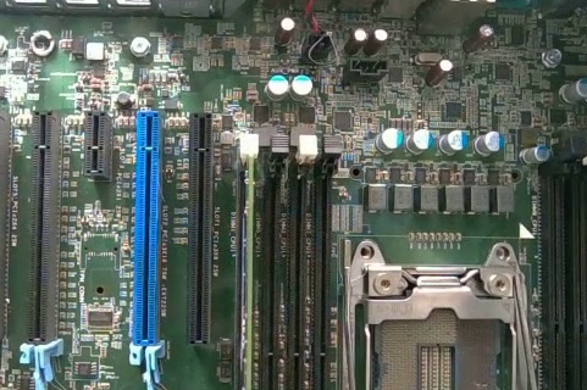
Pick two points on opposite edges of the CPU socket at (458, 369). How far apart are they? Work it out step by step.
Physical size ≈ 7.7 cm
Opposite edges: (342, 366), (534, 371)
Apparent size = √((534 − 342)² + (371 − 366)²) = 192 px
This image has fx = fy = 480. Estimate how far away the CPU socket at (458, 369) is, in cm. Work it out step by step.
Depth = focal length × physical size / apparent size = 480 × 7.7 / 192 = 19.2 cm
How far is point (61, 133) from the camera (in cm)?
19.5
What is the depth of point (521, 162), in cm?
19.8
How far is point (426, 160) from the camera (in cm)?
19.7
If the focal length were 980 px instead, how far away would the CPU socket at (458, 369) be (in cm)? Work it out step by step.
Depth = focal length × physical size / apparent size = 980 × 7.7 / 192 = 39.3 cm
